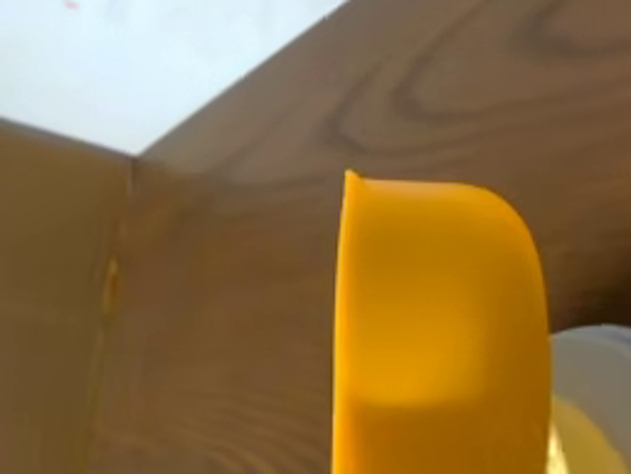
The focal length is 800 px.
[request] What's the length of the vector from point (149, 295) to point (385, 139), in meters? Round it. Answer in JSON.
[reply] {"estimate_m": 0.44}
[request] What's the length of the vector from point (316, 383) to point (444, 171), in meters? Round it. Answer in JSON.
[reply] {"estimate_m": 0.16}
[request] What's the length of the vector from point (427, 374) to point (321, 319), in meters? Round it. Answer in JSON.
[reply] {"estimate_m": 0.42}
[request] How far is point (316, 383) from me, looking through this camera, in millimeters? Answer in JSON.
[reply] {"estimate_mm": 516}
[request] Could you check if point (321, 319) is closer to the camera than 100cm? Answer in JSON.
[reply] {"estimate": true}
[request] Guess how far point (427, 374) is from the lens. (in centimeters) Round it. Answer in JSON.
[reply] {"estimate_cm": 11}
